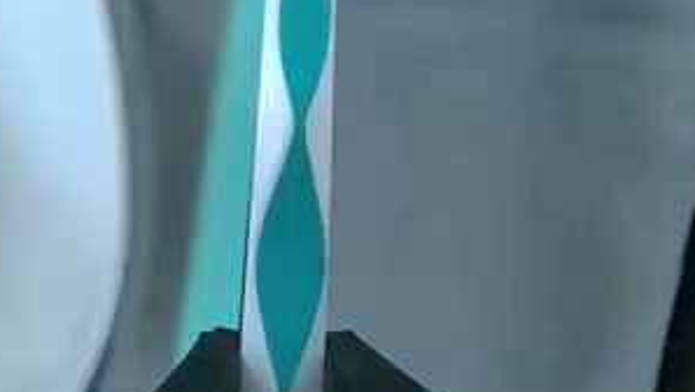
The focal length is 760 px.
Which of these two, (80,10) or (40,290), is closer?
(80,10)

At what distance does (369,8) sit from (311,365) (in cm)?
8.0

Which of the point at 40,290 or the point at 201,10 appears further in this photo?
the point at 40,290

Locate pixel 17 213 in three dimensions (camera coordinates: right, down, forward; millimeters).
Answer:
(-91, 5, 199)

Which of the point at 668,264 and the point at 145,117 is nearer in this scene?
the point at 668,264

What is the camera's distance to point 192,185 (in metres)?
0.17

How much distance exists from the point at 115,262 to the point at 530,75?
3.95 inches

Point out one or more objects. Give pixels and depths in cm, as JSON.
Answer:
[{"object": "striped handle", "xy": [292, 271], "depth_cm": 10.0}, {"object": "plate", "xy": [5, 227], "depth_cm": 20.3}]

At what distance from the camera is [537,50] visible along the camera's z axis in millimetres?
145

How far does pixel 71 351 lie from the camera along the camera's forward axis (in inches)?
7.79

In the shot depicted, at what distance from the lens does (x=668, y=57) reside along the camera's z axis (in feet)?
0.43

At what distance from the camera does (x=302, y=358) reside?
3.91 inches

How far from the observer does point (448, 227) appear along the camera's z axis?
6.34 inches

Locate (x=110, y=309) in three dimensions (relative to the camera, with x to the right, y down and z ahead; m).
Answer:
(-0.057, 0.027, 0.177)

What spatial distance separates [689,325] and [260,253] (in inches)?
3.26

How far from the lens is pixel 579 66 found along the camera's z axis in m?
0.14

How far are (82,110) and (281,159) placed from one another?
99 mm

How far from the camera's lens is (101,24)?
0.563 feet
